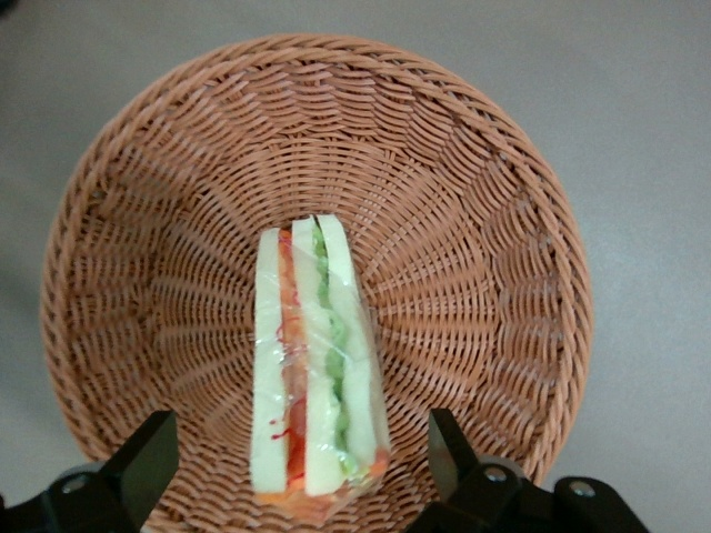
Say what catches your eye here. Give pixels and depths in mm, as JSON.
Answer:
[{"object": "sandwich", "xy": [316, 366], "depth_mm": 172}, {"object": "basket", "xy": [478, 245], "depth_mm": 253}]

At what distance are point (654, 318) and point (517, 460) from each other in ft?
0.40

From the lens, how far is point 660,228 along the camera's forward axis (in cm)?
25.1

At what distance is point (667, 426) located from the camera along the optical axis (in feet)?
0.85

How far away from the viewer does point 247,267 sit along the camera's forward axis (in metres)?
0.26

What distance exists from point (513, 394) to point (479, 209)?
10.4 cm

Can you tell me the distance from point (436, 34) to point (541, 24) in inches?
2.40

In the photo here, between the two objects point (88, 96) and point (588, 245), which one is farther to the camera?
point (88, 96)

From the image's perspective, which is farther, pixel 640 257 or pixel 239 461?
pixel 239 461

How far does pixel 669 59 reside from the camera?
24.4 centimetres

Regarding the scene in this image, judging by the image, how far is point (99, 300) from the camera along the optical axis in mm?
252

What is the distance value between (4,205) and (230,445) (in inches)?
9.08

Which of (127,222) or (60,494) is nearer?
(60,494)

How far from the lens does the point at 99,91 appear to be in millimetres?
285

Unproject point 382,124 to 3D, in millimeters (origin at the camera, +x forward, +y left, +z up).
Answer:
(242, -14, 83)

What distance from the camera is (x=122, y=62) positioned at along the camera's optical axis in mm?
282

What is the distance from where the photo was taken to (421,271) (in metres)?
0.25

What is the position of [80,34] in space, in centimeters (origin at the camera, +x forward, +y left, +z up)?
(28.4, 18.4, 15.7)
